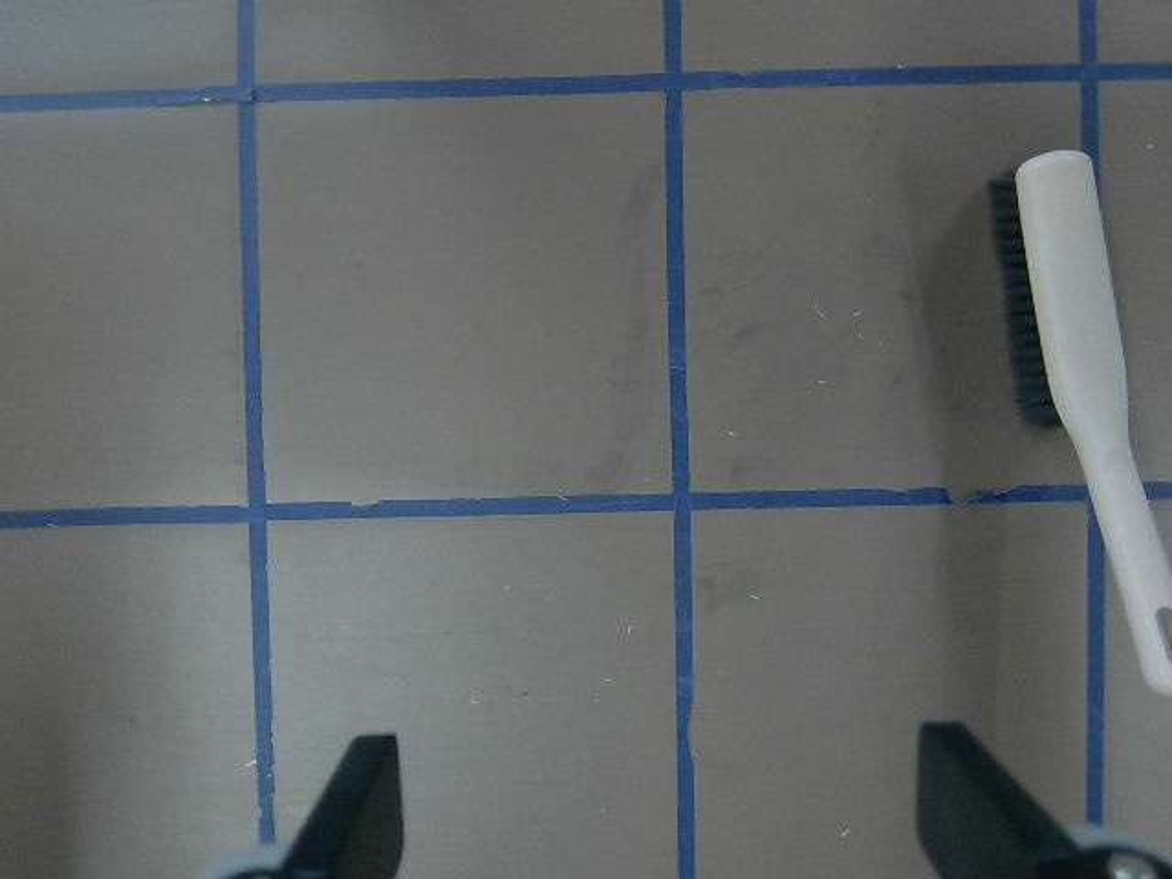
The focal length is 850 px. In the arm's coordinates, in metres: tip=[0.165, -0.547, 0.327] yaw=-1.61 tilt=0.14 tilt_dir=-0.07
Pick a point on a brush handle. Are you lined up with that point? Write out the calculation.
Brush handle: pixel (1055, 182)
Spot straight below the gripper: (614, 562)
Gap right in the picture: about 0.225 m
Gap up in the picture: about 0.193 m
Picture right, in the arm's axes = (cos(yaw), sin(yaw)) = (cos(-1.61), sin(-1.61)) = (-0.039, -0.999)
Picture up, in the arm's axes = (-sin(yaw), cos(yaw)) = (0.999, -0.039)
Move = gap right * picture right + gap up * picture up = 0.225 * (-0.039, -0.999) + 0.193 * (0.999, -0.039) = (0.184, -0.232) m
Target = tip + move = (0.165, -0.547) + (0.184, -0.232) = (0.349, -0.779) m
Length of the move = sqrt(0.184^2 + (-0.232)^2) = 0.296 m
Lined up (within 0.02 m)? 0.296 >= 0.02, so no
